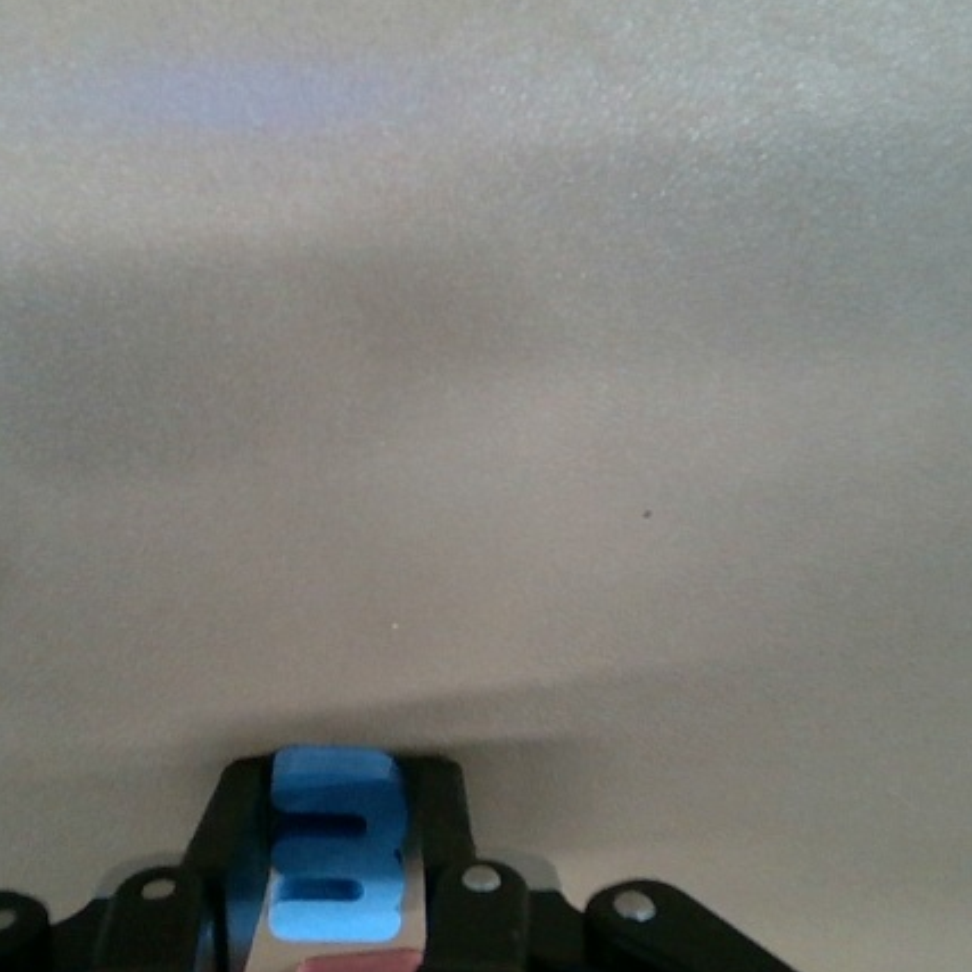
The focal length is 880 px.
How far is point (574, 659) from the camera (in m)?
0.151
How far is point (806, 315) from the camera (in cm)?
13.5
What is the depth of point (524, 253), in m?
0.131
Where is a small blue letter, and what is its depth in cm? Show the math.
Position in the image: (333, 841)
Endpoints: (336, 944), (340, 748)
Apparent span = √((340 - 336)² + (944 - 748)²) = 196 px
Actual span ≈ 3.5 cm
Depth = focal length × actual span / apparent span = 880 × 3.5 / 196 = 15.7 cm
